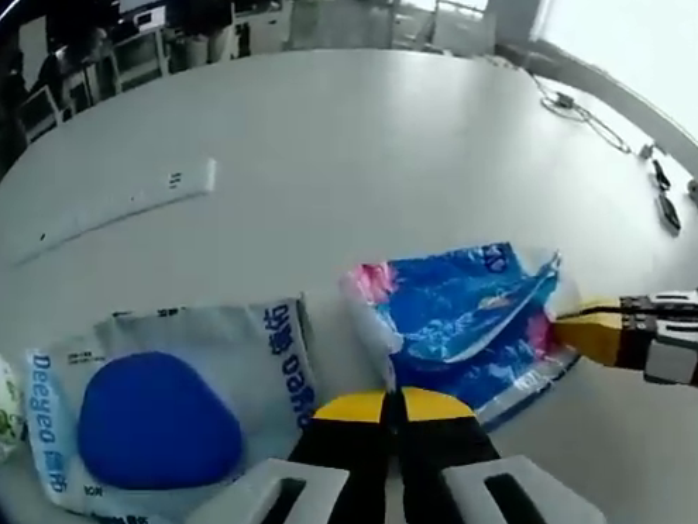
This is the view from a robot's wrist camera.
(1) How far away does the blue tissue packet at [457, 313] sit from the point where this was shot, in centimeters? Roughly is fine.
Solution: 14 centimeters
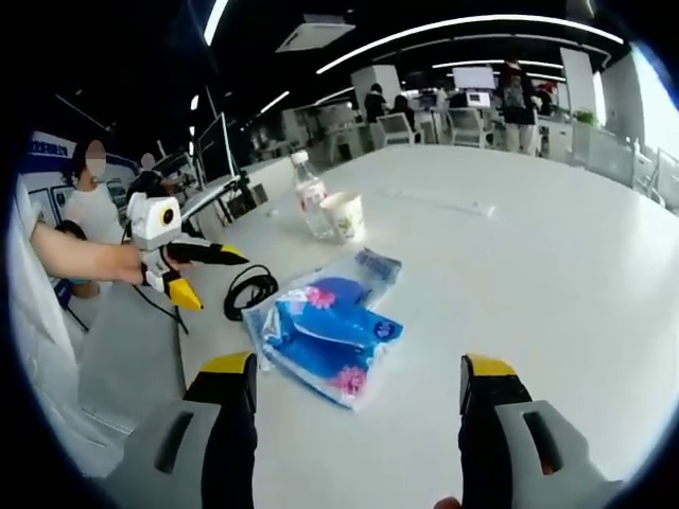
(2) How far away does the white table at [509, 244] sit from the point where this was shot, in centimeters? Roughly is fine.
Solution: 29 centimeters
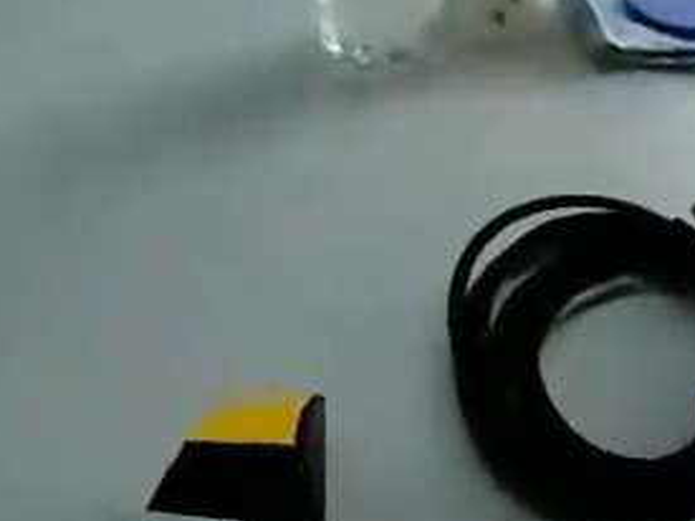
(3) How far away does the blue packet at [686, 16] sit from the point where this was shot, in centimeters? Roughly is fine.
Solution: 26 centimeters
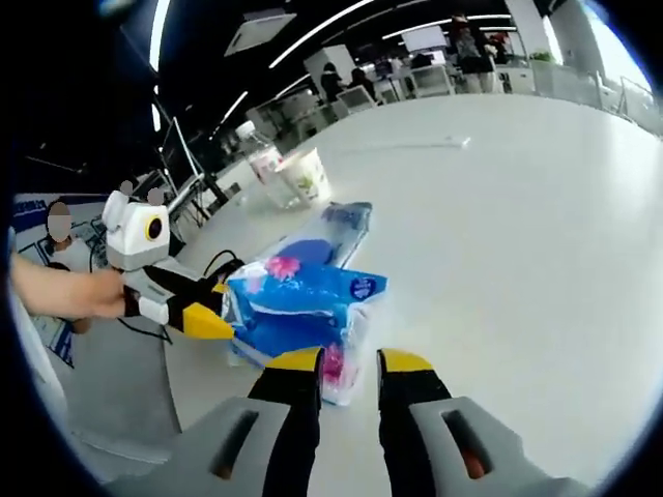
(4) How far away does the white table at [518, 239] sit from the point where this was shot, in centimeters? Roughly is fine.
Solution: 15 centimeters
